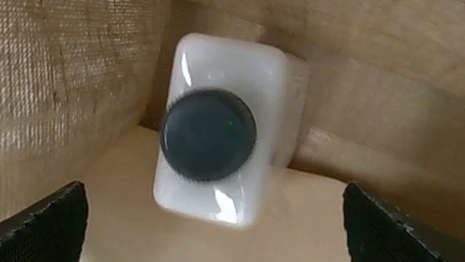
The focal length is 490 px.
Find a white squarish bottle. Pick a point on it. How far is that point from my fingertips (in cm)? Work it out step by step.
Where the fingertips would meet: pixel (213, 188), depth: about 14.9 cm
White squarish bottle: pixel (214, 132), depth: about 18.3 cm
Ahead = object depth - fingertip depth = 18.3 - 14.9 = 3.4 cm
Right of the fingertips: about 0.0 cm
Down from the fingertips: about -1.6 cm
Distance = sqrt(ahead^2 + right^2 + down^2) = sqrt(3.4^2 + 0.0^2 + (-1.6)^2) = 3.8 cm
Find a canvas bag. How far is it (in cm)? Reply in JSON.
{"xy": [14, 57], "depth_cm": 18.8}
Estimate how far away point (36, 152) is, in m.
0.205
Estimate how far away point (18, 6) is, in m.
0.188
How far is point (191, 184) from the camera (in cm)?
20.0
